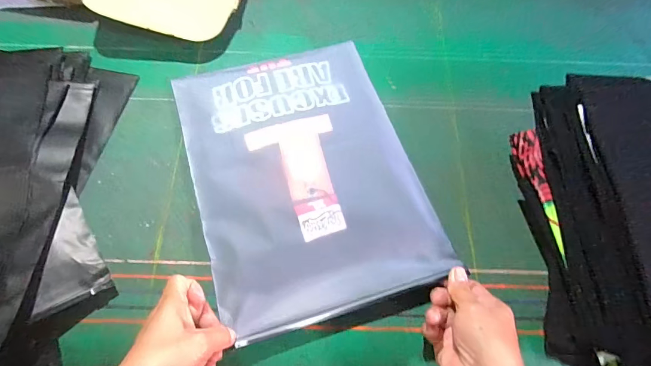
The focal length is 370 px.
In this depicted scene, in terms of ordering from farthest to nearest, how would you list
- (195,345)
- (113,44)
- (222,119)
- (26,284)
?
(113,44), (222,119), (26,284), (195,345)

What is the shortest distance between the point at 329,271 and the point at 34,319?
11.26 inches

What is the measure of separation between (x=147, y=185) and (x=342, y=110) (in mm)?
254

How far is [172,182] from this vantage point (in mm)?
430

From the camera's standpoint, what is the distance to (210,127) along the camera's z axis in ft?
1.474

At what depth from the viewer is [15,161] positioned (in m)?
0.396

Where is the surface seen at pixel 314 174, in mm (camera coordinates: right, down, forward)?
(-14, -10, 425)

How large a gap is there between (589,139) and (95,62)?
0.598 metres

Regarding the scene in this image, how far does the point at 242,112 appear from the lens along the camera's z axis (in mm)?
458

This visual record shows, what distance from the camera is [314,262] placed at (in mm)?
388

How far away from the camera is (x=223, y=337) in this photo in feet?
1.029

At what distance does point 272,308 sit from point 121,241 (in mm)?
184

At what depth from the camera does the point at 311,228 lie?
1.308ft

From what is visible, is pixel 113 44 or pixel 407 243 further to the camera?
pixel 113 44

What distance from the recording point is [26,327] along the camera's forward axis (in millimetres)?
324

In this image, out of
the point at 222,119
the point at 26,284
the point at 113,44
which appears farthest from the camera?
the point at 113,44

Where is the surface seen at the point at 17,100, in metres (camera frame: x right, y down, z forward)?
(-0.383, -0.103, 0.438)

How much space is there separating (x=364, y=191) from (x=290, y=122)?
12.5 cm

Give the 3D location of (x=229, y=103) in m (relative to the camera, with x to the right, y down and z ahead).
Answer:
(-0.122, -0.101, 0.463)

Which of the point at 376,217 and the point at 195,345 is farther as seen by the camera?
the point at 376,217

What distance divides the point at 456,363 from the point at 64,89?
0.547 metres

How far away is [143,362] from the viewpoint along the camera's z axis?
0.269 metres
